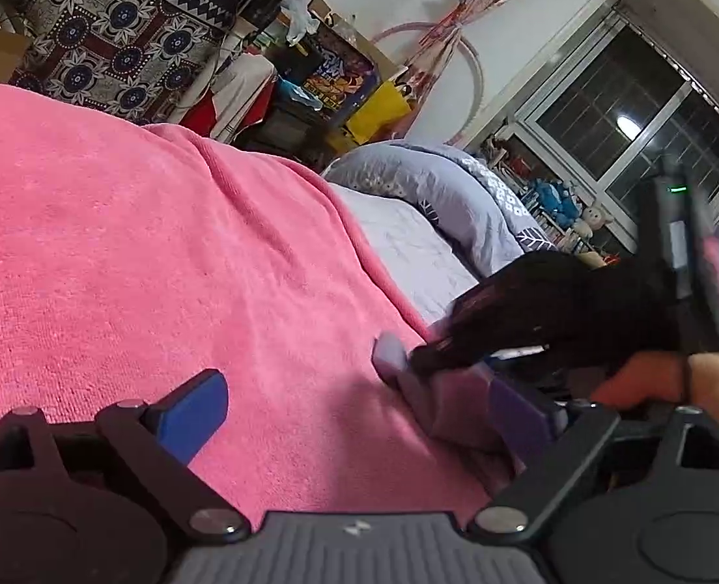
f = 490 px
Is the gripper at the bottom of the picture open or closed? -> The gripper is open.
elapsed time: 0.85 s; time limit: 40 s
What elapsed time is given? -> The elapsed time given is 0.85 s.
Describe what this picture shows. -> A gripper camera looks across a bed with a pink blanket, where a second dark device held by a hand is near a lilac cloth, with pillows, a window and cluttered belongings behind.
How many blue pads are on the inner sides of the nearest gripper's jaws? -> Two blue pads
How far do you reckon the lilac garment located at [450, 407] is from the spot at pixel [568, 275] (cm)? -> ~11.0 cm
